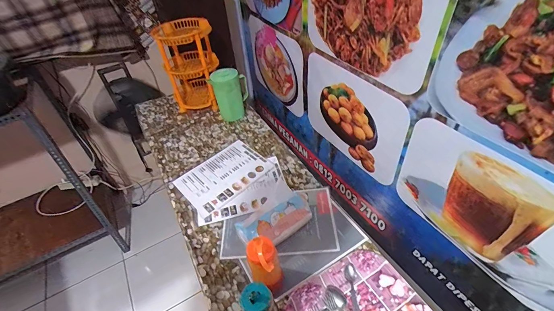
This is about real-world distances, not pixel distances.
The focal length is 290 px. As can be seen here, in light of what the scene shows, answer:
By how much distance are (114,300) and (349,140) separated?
1.463 meters

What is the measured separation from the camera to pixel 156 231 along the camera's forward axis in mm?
2071

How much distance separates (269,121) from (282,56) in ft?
1.950

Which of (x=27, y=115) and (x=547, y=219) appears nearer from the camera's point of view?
(x=547, y=219)

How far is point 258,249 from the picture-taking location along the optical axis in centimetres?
60.0

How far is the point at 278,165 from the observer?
1.022 meters

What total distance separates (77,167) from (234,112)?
4.050 feet

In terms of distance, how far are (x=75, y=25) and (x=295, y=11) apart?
0.965 m

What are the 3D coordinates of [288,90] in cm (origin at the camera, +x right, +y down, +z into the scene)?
(6.0, -35.6, 157.4)

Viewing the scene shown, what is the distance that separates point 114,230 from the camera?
160.8 cm

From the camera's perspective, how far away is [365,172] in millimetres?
1285

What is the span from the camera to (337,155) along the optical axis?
148.0cm

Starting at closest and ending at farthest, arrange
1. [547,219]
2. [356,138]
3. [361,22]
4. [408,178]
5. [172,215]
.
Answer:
[547,219] < [361,22] < [408,178] < [356,138] < [172,215]

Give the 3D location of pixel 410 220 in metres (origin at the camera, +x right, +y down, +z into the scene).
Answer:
(0.555, 0.271, 1.202)

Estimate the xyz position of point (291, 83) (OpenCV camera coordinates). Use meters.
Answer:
(0.077, -0.388, 1.561)

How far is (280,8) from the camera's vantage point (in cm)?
133.3

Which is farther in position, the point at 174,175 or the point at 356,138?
the point at 356,138

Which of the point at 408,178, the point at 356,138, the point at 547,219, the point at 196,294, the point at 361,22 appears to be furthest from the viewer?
the point at 196,294

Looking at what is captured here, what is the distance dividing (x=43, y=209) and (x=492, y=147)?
2.064 m

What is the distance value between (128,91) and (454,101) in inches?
62.21

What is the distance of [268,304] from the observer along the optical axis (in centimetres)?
54.7

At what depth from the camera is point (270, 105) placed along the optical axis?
1935 mm

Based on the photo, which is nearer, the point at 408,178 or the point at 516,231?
the point at 516,231
